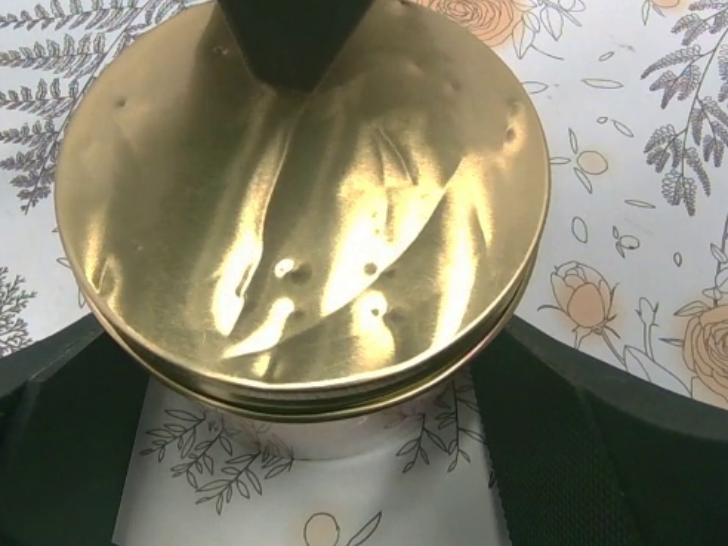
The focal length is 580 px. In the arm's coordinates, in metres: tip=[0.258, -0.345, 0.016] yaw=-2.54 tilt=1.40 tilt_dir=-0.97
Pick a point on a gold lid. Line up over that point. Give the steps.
Gold lid: at (292, 252)
Going straight down, the gripper lands at: (307, 304)
Error right in the image: about -0.003 m
Error up in the image: about -0.019 m, ignoring height (the point only appears above the landing spot because of the viewpoint)
Image right, in the arm's axes = (cos(yaw), sin(yaw)) = (cos(-2.54), sin(-2.54)) = (-0.824, -0.566)
Image up, in the arm's axes = (-sin(yaw), cos(yaw)) = (0.566, -0.824)
Move = error right * image right + error up * image up = -0.003 * (-0.824, -0.566) + (-0.019) * (0.566, -0.824) = (-0.008, 0.017) m
Target = tip + move = (0.258, -0.345) + (-0.008, 0.017) = (0.250, -0.328) m
Length of the move = sqrt((-0.008)^2 + 0.017^2) = 0.019 m
Already lined up (within 0.02 m)? 0.019 < 0.02, so yes
